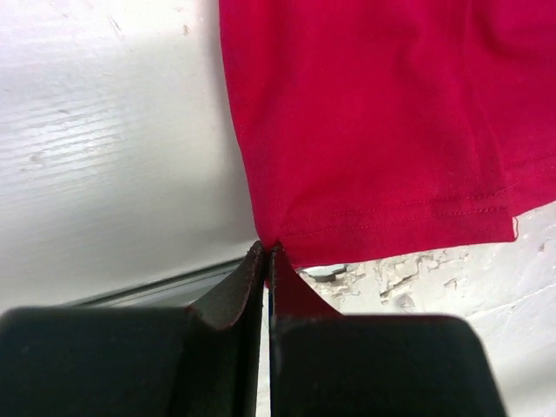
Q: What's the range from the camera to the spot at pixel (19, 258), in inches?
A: 5.8 inches
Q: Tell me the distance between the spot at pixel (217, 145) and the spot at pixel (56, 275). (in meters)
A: 0.097 meters
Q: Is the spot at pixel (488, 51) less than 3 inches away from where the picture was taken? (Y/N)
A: N
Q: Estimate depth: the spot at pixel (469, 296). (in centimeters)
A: 23.6 centimeters
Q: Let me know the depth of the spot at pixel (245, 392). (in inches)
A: 2.5 inches
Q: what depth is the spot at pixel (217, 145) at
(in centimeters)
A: 14.7 centimeters
